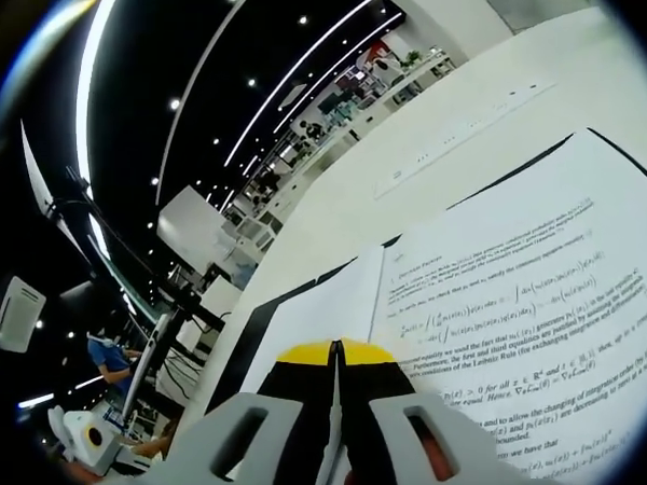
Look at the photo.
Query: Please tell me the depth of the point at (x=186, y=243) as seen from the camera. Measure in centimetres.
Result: 393 cm
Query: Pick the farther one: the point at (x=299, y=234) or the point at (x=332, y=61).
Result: The point at (x=332, y=61)
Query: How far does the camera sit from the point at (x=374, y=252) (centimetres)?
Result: 20 cm
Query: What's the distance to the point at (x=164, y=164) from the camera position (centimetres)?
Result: 295 cm
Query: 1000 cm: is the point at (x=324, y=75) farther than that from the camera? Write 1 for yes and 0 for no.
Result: 0
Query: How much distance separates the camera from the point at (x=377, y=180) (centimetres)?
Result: 36 cm
